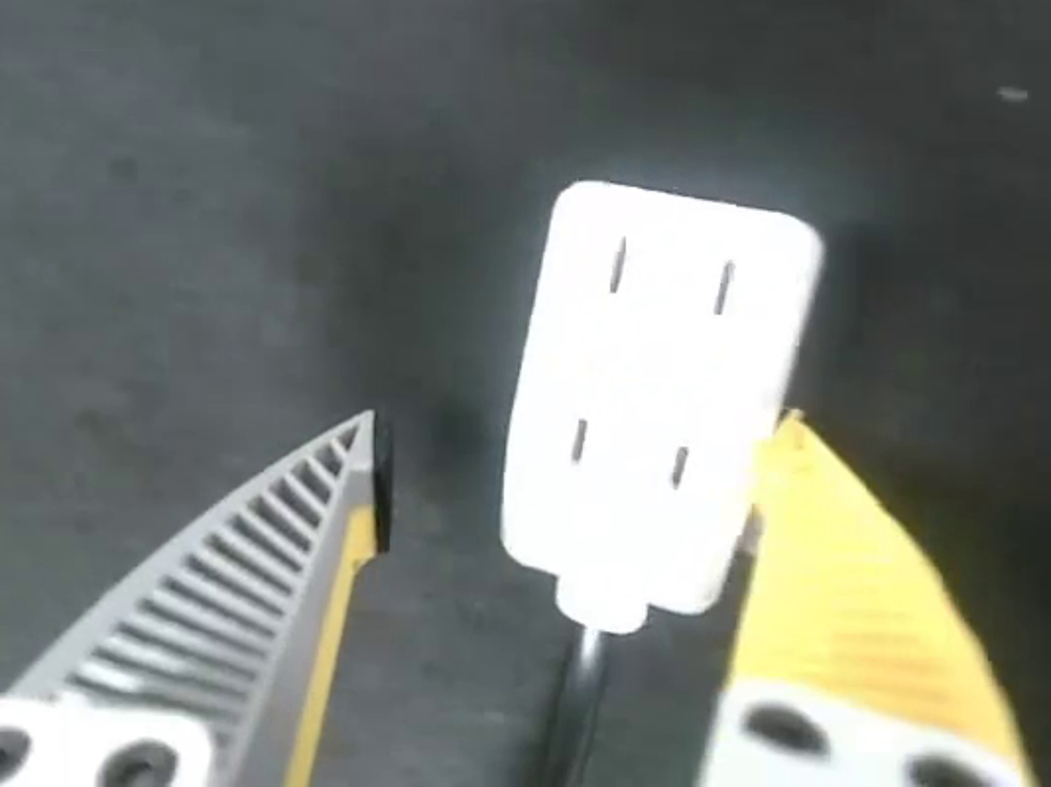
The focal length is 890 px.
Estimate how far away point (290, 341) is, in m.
0.13
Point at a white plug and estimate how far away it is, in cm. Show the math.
Position in the image: (674, 300)
Opposite edges: (519, 387), (762, 436)
Apparent span = √((762 - 519)² + (436 - 387)²) = 248 px
Physical span ≈ 2.9 cm
Distance = focal length × physical span / apparent span = 890 × 2.9 / 248 = 10.4 cm
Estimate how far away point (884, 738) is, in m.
0.07
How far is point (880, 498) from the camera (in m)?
0.12
